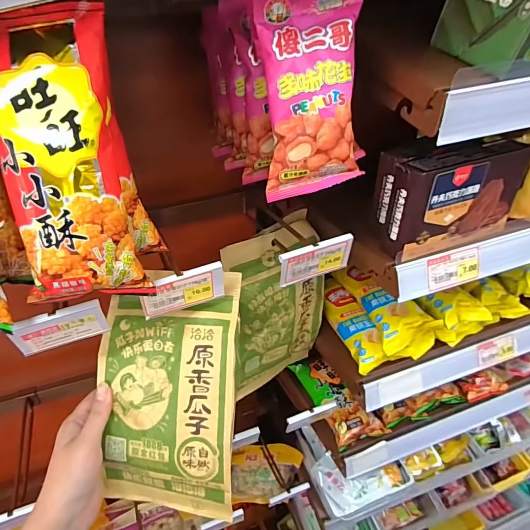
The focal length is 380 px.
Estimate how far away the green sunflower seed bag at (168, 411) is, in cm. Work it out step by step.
Edges: (228, 272), (220, 521)
Real size ≈ 25.9 cm
Size in the image = √((228 - 220)² + (521 - 272)²) = 249 px
Depth = focal length · real size / size in the image = 380 · 25.9 / 249 = 39.5 cm
